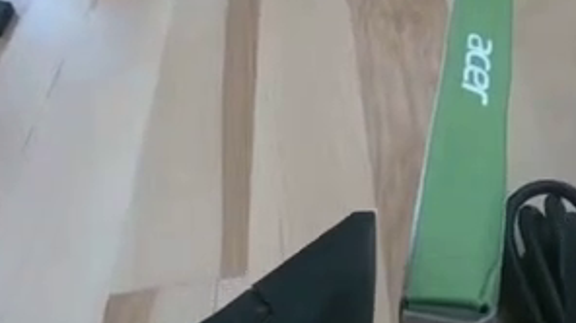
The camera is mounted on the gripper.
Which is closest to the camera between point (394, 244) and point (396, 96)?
Point (394, 244)
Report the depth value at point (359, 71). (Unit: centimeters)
Approx. 26.9 centimeters
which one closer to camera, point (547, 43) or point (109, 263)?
Point (109, 263)
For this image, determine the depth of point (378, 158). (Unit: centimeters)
Approx. 23.2 centimeters
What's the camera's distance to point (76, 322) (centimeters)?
Approx. 21.0 centimeters
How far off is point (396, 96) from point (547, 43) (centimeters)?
Approx. 7.3 centimeters
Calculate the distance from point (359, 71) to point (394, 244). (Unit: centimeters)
Approx. 9.2 centimeters
